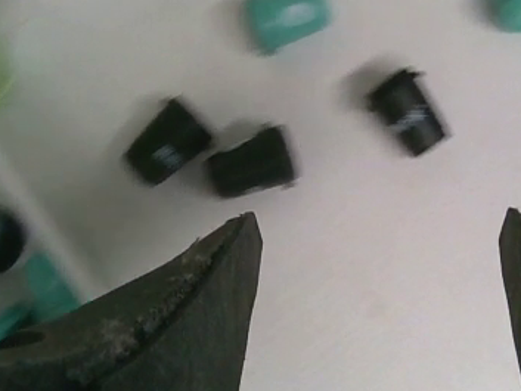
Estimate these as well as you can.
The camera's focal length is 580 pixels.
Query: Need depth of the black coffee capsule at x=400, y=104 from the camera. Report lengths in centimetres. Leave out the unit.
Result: 30.3
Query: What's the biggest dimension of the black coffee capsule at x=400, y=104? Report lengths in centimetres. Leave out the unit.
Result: 4.3
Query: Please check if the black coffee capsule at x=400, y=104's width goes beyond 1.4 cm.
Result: Yep
